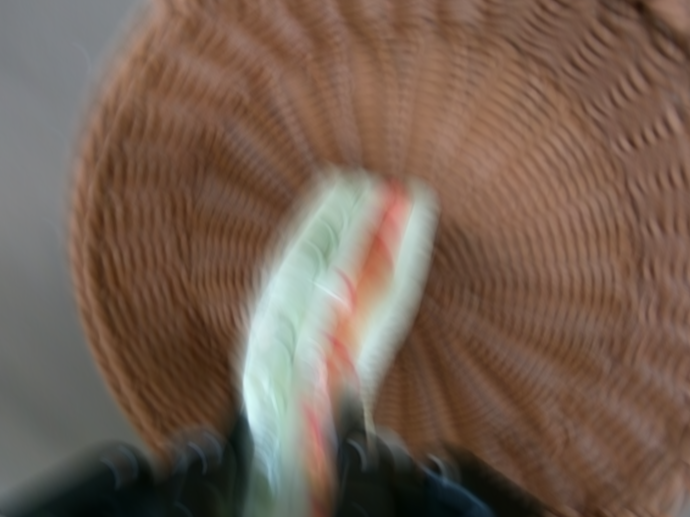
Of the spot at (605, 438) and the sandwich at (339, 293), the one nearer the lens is the sandwich at (339, 293).
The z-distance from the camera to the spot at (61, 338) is 29 cm.
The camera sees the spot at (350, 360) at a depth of 15 cm.
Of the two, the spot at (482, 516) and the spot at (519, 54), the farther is the spot at (519, 54).
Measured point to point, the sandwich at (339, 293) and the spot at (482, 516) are 8 cm apart.
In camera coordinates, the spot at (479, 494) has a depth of 10 cm.
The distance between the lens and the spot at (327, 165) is 23 cm.
